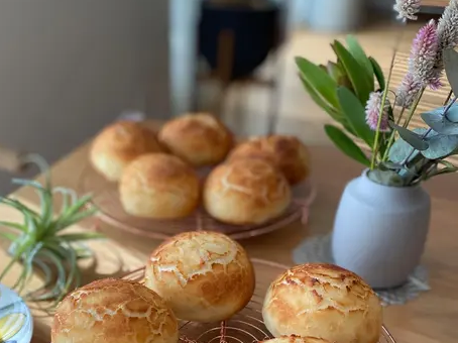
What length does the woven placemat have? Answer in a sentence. A ruler laid along the woven placemat would read about 15.3cm.
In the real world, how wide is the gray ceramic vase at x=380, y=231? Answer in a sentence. The physical width of the gray ceramic vase at x=380, y=231 comes out to 9.7cm.
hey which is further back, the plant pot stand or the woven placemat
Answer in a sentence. Of the two, the plant pot stand and the woven placemat, the farther is the plant pot stand.
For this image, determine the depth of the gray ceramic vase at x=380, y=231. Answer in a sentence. Measured from the camera, the gray ceramic vase at x=380, y=231 is 101.4cm away.
